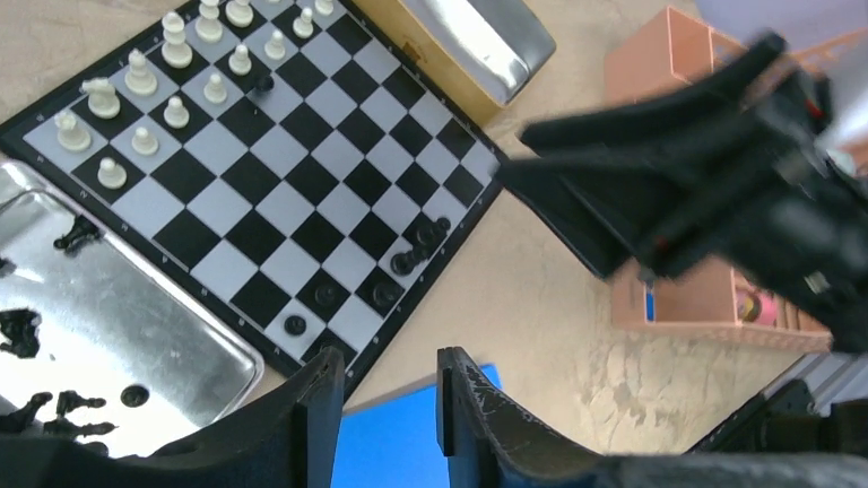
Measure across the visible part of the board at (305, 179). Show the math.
Physical size ≈ 28.2 cm
Endpoints: (130, 40), (433, 281)
Size in the image = √((433 - 130)² + (281 - 40)²) = 387 px
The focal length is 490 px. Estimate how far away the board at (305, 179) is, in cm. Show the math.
Distance = focal length · physical size / size in the image = 490 · 28.2 / 387 = 35.7 cm
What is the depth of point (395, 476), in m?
0.36
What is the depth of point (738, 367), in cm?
55.9
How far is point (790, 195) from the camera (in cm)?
19.0
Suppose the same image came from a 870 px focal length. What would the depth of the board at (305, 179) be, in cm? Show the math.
Distance = focal length · physical size / size in the image = 870 · 28.2 / 387 = 63.4 cm
